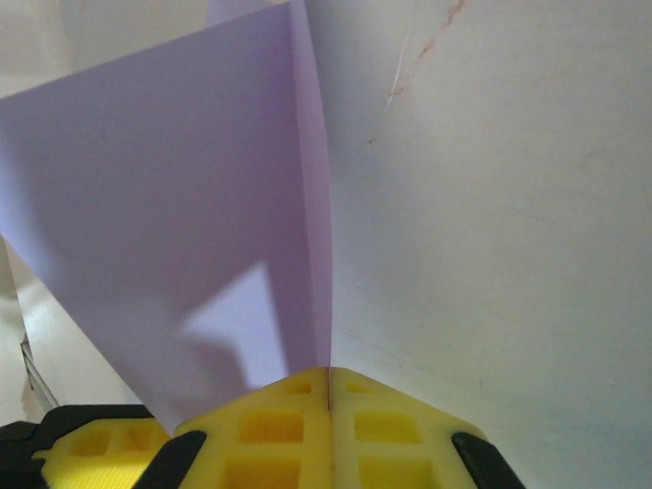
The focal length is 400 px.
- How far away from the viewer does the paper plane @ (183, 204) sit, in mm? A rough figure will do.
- 99 mm.
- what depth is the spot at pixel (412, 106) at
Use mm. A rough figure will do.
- 82 mm.
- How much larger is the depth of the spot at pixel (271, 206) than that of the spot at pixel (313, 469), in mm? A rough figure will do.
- 49 mm.
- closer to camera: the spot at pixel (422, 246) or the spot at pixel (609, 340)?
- The spot at pixel (609, 340).
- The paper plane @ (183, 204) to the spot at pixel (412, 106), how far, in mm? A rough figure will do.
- 58 mm.
